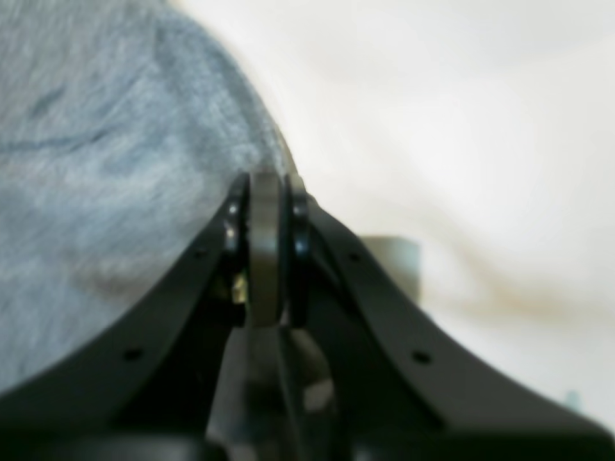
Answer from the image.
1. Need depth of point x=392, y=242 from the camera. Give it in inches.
5.1
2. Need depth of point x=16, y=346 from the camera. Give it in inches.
5.1
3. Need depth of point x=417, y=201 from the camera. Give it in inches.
5.0
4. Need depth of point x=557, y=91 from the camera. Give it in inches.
4.8
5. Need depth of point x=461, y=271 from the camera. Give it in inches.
5.0
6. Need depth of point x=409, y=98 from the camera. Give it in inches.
4.9
